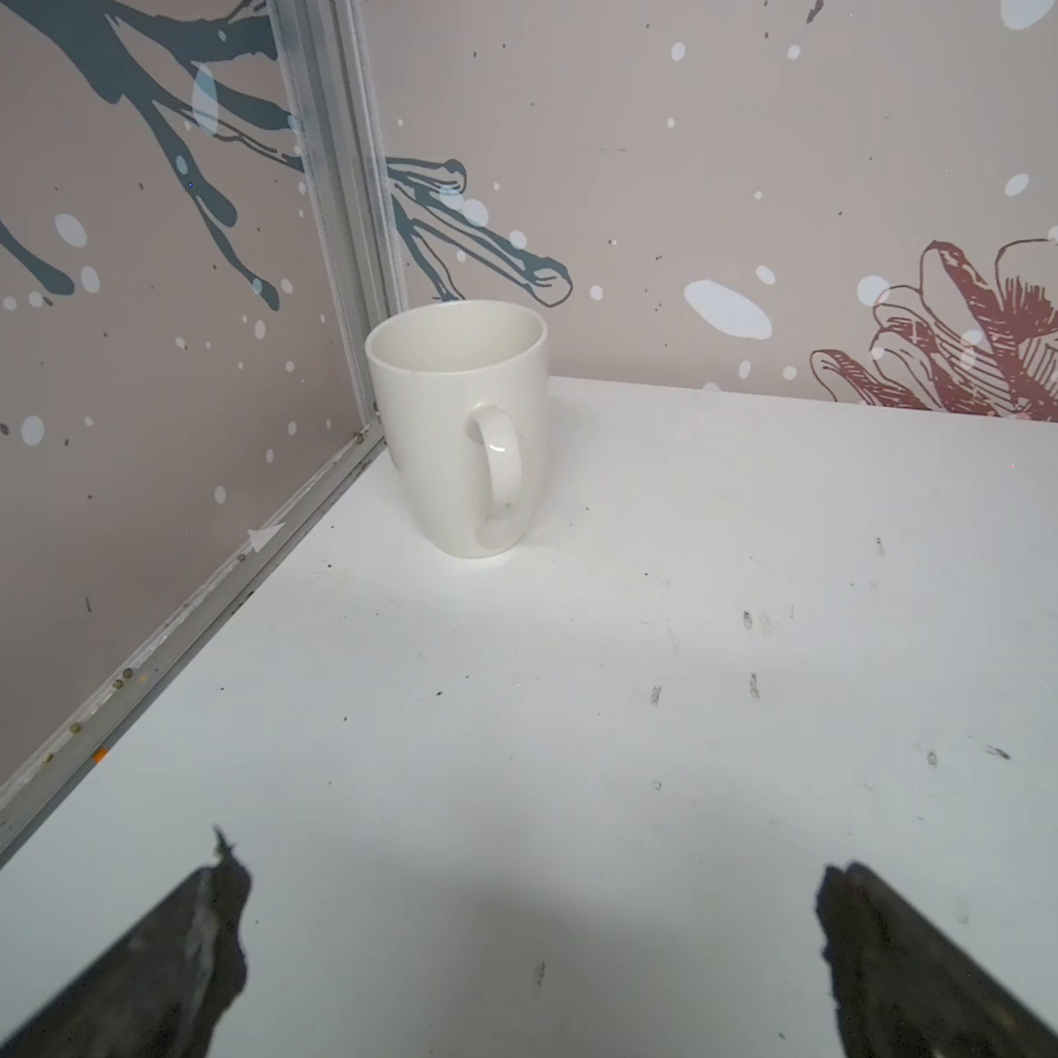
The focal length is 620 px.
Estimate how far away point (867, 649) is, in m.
0.262
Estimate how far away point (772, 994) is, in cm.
17.2
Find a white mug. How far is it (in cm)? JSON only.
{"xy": [458, 431], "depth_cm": 26.0}
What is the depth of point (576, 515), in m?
0.344
